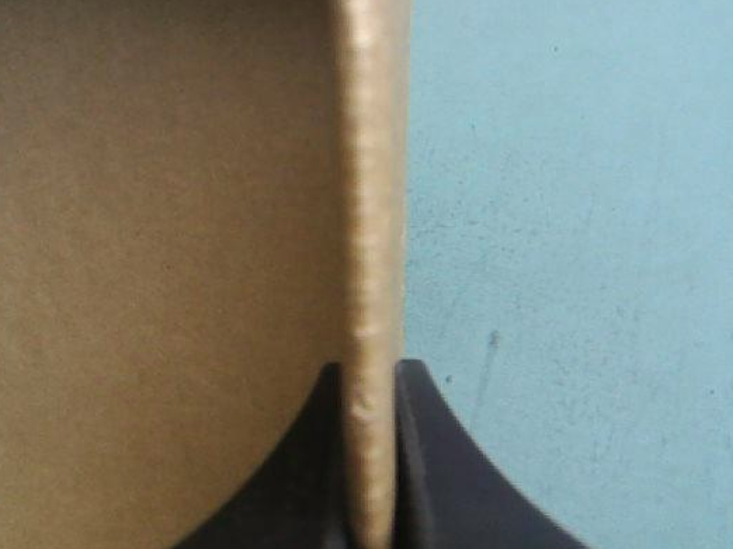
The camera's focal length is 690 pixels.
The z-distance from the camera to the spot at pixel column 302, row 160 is 160 mm.
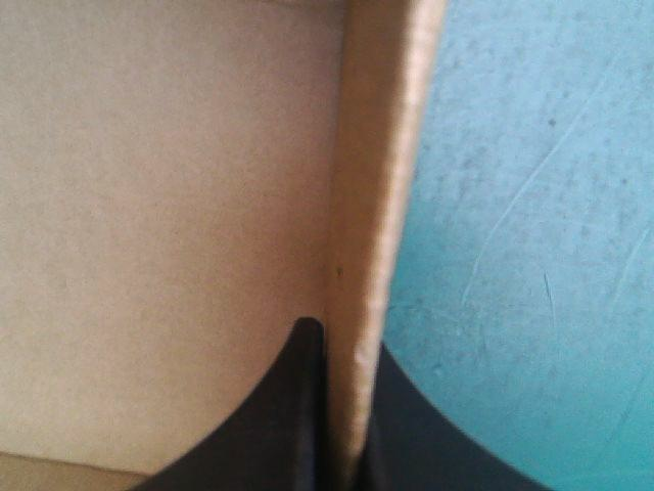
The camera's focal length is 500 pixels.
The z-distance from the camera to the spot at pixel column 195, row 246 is 167 mm.
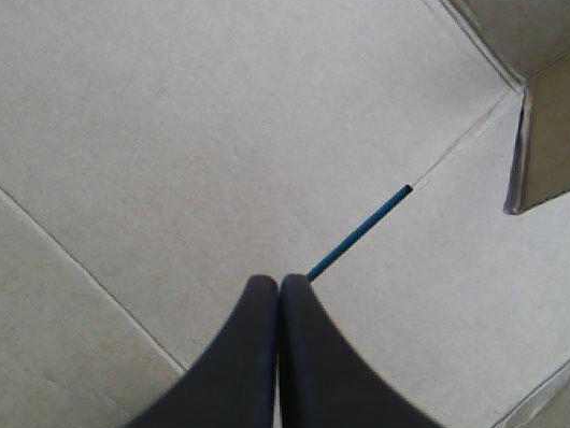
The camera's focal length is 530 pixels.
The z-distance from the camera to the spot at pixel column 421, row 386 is 236 mm.
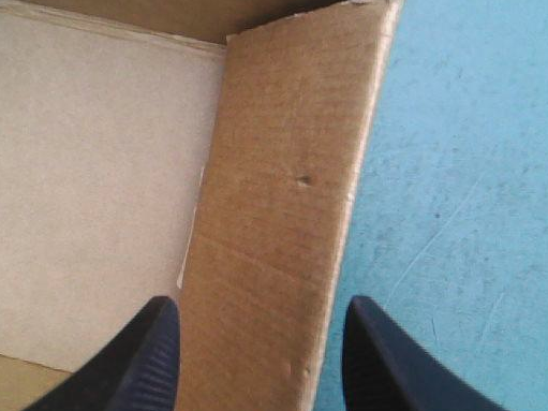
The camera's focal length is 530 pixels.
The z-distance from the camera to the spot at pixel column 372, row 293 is 264 mm.
